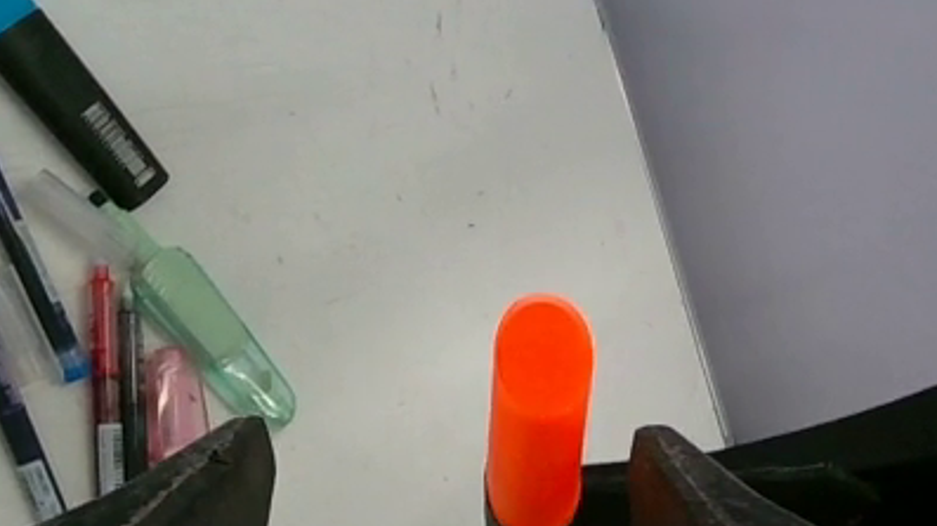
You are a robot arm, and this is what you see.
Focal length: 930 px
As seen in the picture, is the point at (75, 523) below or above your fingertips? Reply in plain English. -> In the picture, the point at (75, 523) is below the fingertips.
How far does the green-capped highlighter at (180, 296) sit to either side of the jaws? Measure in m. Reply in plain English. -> That's 0.109 m left.
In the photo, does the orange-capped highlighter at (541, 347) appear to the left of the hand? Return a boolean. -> False
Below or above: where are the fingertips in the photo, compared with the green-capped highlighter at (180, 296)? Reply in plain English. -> In the photo, the fingertips are below the green-capped highlighter at (180, 296).
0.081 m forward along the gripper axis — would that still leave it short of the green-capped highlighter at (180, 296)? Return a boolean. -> True
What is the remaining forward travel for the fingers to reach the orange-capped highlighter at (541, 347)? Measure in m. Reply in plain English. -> Close to 0.010 m.
